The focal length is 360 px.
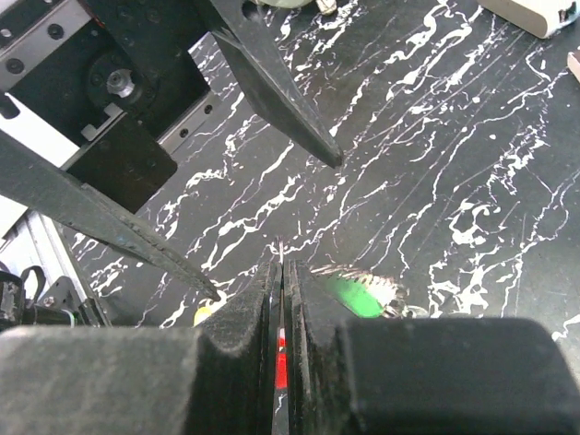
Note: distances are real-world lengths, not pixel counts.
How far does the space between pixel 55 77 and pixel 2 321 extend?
1.021ft

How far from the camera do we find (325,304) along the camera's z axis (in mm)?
95

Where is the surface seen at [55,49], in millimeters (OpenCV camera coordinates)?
(-97, -70, 150)

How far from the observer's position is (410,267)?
31.2 centimetres

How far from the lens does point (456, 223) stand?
0.310 meters

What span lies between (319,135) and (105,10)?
0.101 meters

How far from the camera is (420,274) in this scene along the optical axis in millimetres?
306

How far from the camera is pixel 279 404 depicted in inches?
12.08

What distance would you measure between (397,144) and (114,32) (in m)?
0.290

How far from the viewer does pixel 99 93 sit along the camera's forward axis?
169 mm

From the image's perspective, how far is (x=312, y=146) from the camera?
18.6 centimetres

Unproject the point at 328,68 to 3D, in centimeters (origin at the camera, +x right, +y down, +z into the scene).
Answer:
(5.0, -19.4, 47.2)

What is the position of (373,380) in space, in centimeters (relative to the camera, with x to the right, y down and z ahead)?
(0.8, 1.5, 3.4)

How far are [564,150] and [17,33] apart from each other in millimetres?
367

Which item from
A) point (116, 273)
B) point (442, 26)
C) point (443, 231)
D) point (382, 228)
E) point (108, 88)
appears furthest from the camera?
point (116, 273)

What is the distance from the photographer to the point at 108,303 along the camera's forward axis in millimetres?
465

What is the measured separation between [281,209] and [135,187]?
0.729 ft

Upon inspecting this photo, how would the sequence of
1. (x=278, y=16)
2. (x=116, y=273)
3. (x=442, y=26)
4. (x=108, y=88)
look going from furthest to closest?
(x=278, y=16) → (x=116, y=273) → (x=442, y=26) → (x=108, y=88)

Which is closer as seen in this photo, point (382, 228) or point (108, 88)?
point (108, 88)

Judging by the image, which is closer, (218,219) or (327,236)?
(327,236)

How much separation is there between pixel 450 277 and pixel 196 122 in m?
0.228

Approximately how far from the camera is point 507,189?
0.997ft

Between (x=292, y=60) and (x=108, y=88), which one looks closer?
(x=108, y=88)
